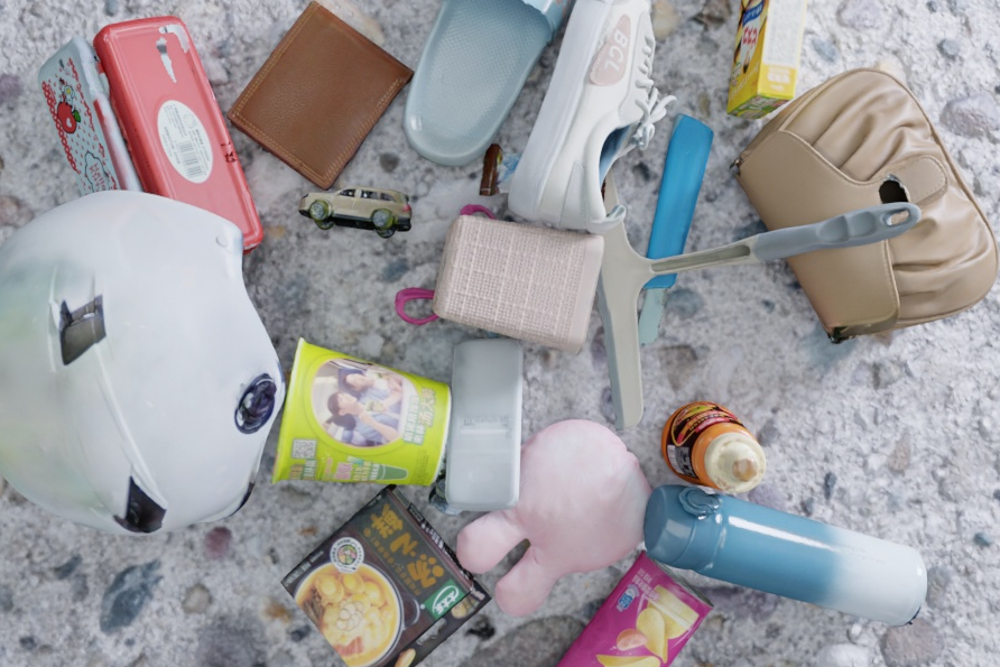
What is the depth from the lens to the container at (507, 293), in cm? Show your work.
Opposite edges: (440, 266), (595, 296)
True span across the line of sight ≈ 12.1 cm
Apparent span = √((595 − 440)² + (296 − 266)²) = 158 px
Focal length ≈ 1030 px
Depth = focal length × true span / apparent span = 1030 × 12.1 / 158 = 78.9 cm
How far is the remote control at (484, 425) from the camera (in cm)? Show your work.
Opposite edges: (487, 339), (480, 511)
True span across the line of sight ≈ 13.2 cm
Apparent span = √((487 − 480)² + (511 − 339)²) = 172 px
Depth = focal length × true span / apparent span = 1030 × 13.2 / 172 = 79.0 cm
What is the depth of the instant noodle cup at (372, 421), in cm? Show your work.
Opposite edges: (281, 416), (450, 416)
True span across the line of sight ≈ 13.0 cm
Apparent span = 450 − 281 = 169 px
Depth = focal length × true span / apparent span = 1030 × 13.0 / 169 = 79.2 cm
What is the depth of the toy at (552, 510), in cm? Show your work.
Opposite edges: (467, 570), (618, 436)
True span across the line of sight ≈ 15.9 cm
Apparent span = √((618 − 467)² + (570 − 436)²) = 202 px
Depth = focal length × true span / apparent span = 1030 × 15.9 / 202 = 81.1 cm
